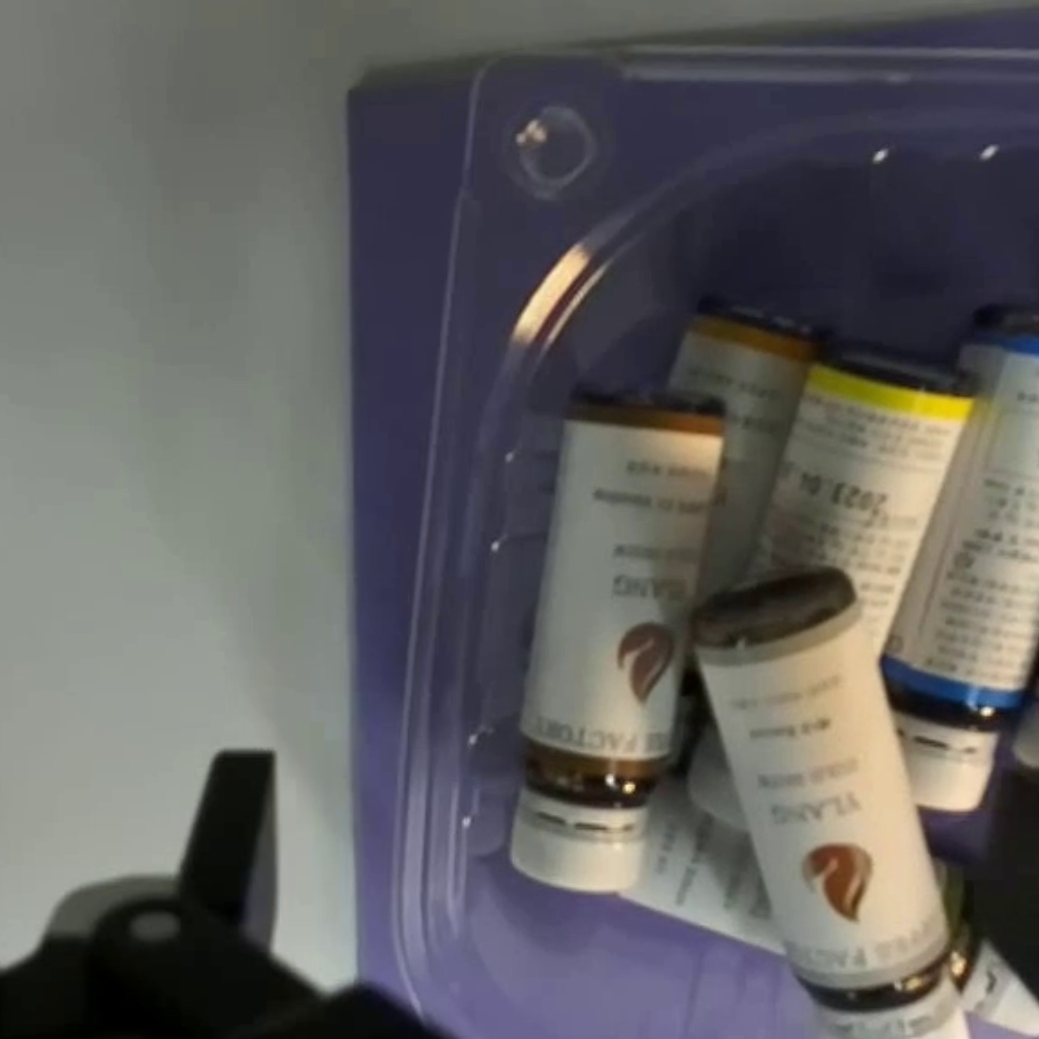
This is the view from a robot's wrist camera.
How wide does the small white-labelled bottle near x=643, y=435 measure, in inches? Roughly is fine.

1 in

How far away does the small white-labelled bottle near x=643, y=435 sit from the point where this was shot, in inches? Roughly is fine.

8 in

